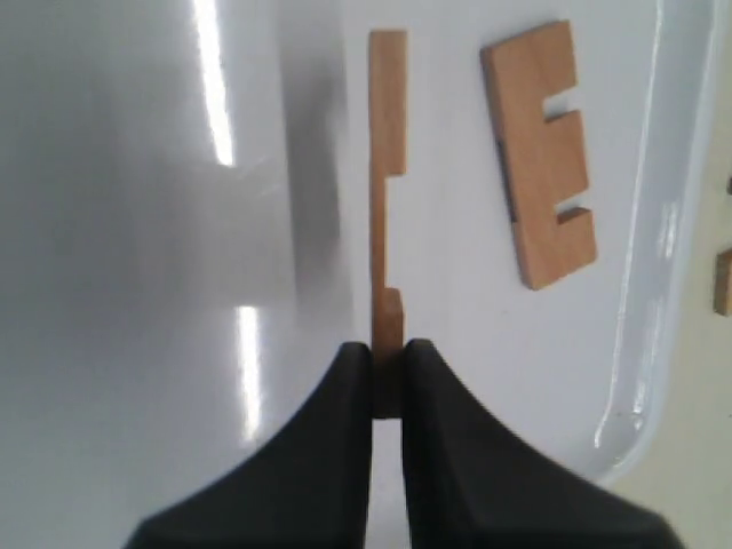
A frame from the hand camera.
- From the notched wooden stick seen at (389, 126), how far is the spot at pixel (665, 47)? (in millimetres) Format: JSON
- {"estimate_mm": 124}
- Which of the spot at pixel (665, 47) and the notched wooden stick seen at (389, 126) is at the greater distance from the camera? Format: JSON
- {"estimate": "spot at pixel (665, 47)"}
- how far away is the white tray seen at (138, 228) from the camera in this shot
(in millimetres) Format: JSON
- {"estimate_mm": 133}
- From where the camera stands, is the spot at pixel (716, 382) or the spot at pixel (499, 64) closer? Format: JSON
- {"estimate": "spot at pixel (499, 64)"}
- how far away is the spot at pixel (215, 78) from the camera in this shot
(in millimetres) Format: JSON
- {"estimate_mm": 132}
- What distance separates the spot at pixel (215, 78) from the white tray seen at (138, 228)? (in millimetres) Format: JSON
- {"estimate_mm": 39}
- What is the direct line distance between the spot at pixel (634, 203) and the spot at pixel (499, 64)? (in millimetres) Format: JSON
- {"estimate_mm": 75}
